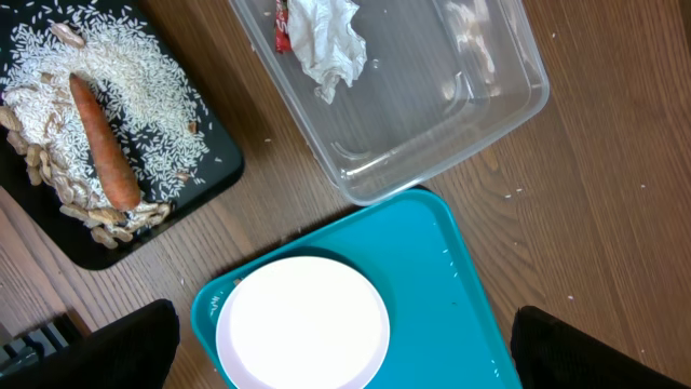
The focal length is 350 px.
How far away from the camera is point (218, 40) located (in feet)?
1.084

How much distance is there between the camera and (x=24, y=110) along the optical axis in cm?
31.1

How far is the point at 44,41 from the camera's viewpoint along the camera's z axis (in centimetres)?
30.5

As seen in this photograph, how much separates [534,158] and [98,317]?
0.505 metres

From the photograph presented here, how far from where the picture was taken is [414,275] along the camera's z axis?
1.319ft

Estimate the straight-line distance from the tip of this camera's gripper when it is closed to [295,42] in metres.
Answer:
0.262

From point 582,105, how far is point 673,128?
0.124 m

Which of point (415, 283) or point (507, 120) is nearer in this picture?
point (507, 120)

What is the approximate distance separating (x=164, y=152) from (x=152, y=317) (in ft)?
0.950

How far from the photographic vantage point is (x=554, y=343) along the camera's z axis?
0.253 ft

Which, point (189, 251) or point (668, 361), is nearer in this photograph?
point (189, 251)

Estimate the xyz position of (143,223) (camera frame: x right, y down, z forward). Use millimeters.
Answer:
(-201, 27, 343)

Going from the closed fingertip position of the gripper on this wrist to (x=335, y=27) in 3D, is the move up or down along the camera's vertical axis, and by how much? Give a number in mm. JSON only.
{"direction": "up", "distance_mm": 176}

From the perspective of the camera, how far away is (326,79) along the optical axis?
1.048 feet

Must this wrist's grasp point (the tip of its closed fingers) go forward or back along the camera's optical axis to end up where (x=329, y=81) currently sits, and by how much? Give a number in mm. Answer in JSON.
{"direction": "forward", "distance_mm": 228}

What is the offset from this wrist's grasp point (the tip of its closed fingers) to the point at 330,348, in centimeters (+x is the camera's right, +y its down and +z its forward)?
(-1.7, 13.7, 29.6)

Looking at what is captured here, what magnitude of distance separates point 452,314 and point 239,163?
11.82 inches

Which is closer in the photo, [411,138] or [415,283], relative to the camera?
[411,138]

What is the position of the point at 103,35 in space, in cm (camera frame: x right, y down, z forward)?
(-21.8, -14.3, 30.9)

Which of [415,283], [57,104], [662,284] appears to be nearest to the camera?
[57,104]

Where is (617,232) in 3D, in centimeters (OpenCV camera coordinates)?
(33.4, 4.6, 42.9)

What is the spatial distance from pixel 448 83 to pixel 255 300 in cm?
30.4

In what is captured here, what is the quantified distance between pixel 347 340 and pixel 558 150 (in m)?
0.324

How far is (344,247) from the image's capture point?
38.4cm

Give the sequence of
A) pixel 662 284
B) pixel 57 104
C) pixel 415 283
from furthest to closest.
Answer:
pixel 662 284
pixel 415 283
pixel 57 104

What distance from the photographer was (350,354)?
1.293ft

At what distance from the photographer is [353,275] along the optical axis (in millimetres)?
374
